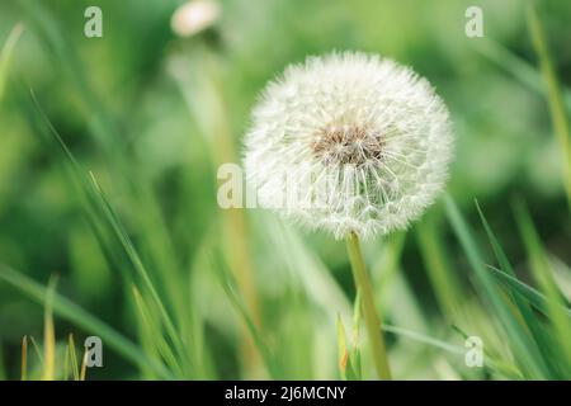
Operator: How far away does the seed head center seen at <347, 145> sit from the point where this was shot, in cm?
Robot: The camera is 27.1 centimeters from the seed head center seen at <347, 145>.
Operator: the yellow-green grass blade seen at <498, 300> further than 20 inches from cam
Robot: no
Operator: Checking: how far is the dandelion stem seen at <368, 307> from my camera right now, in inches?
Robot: Roughly 10.1 inches from the viewpoint.
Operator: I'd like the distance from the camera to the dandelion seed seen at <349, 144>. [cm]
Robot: It's roughly 27.2 centimeters from the lens.
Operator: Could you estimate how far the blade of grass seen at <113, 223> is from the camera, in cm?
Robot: Looks like 25.0 centimeters.
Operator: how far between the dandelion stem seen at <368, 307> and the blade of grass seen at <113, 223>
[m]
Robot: It comes to 0.057 meters.
